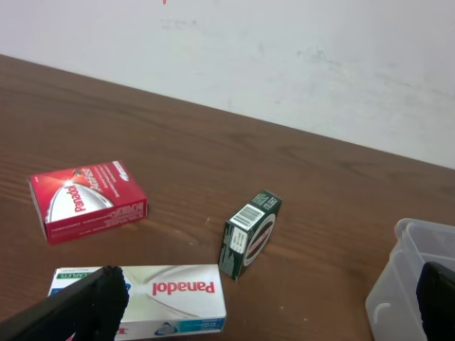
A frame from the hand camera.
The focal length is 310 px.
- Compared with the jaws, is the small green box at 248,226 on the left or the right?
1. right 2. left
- 2
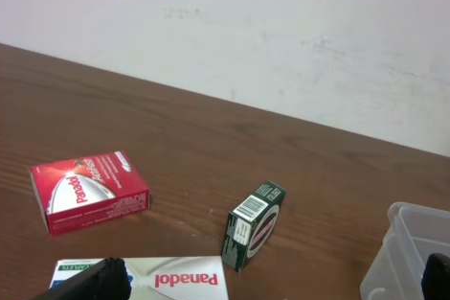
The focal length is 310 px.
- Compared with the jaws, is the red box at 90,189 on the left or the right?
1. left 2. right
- 1
